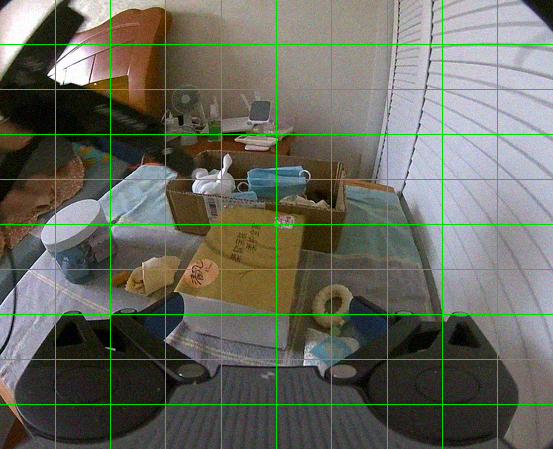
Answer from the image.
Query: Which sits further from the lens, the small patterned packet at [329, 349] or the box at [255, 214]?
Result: the box
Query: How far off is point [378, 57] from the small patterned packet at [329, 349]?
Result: 941mm
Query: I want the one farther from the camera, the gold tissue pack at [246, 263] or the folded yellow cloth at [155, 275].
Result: the folded yellow cloth
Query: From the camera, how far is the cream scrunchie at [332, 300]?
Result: 255mm
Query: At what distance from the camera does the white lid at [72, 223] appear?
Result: 256mm
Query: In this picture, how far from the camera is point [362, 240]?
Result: 328mm
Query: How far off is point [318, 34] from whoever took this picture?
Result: 698mm
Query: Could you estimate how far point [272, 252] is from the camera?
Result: 230mm
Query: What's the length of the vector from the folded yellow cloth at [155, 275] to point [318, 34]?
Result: 936mm
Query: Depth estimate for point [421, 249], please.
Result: 335mm
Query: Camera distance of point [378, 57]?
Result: 680mm
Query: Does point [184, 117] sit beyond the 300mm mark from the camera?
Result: yep
